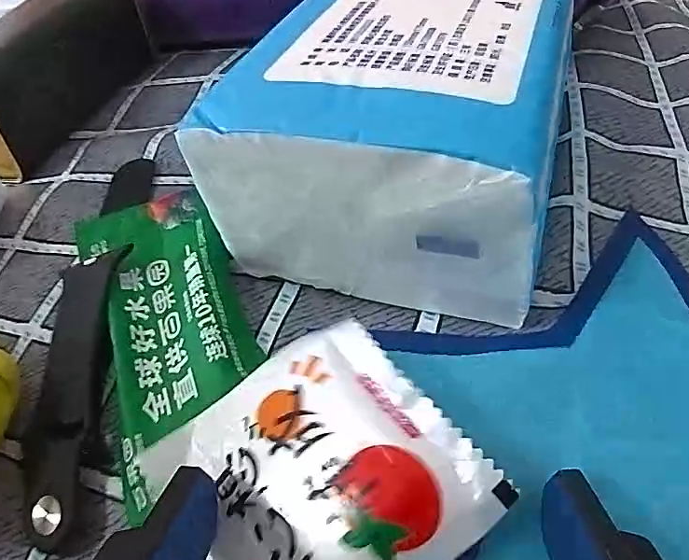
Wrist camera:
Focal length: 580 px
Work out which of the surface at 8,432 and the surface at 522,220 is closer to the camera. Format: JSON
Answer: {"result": "surface at 522,220"}
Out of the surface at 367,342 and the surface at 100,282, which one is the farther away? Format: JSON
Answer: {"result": "surface at 100,282"}
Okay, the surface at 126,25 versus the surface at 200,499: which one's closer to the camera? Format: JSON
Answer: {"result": "surface at 200,499"}
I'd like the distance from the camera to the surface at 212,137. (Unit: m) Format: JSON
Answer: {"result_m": 0.135}
